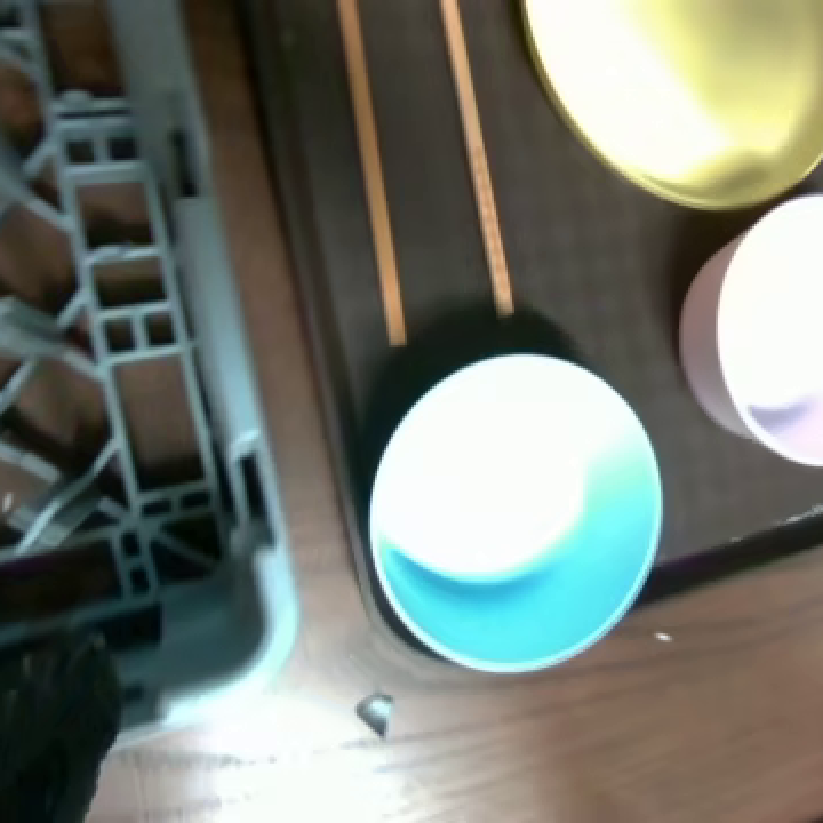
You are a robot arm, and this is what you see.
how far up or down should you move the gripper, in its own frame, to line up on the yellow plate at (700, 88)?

Moving 2.2 in up aligns it.

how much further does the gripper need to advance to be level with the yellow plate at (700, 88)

The yellow plate at (700, 88) is 12.6 in ahead.

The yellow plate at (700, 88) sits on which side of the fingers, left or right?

That's right.

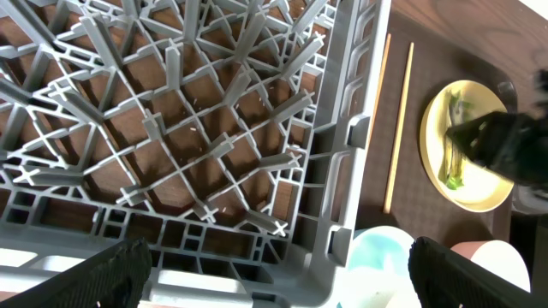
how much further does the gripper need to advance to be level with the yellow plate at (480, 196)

The yellow plate at (480, 196) is 10.3 in ahead.

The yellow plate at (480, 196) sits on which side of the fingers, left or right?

That's right.

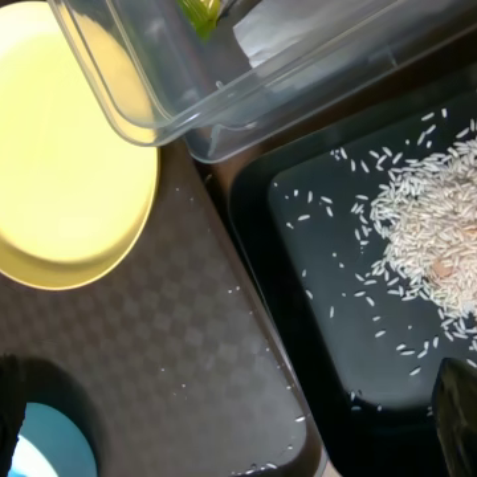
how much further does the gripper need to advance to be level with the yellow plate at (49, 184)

The yellow plate at (49, 184) is 8.7 in ahead.

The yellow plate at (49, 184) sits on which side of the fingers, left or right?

That's left.

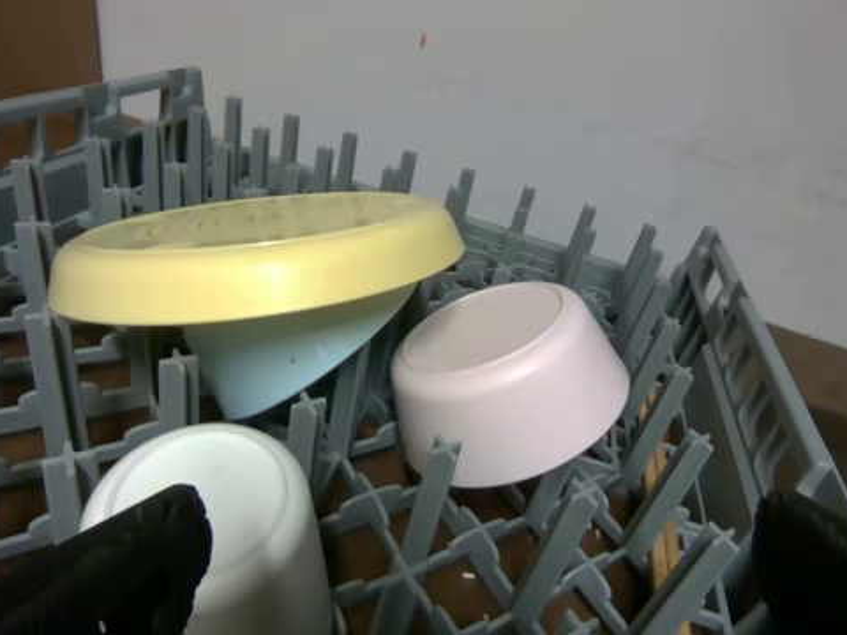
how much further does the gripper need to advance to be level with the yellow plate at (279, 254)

The yellow plate at (279, 254) is 4.7 in ahead.

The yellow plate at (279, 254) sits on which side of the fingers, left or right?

That's left.

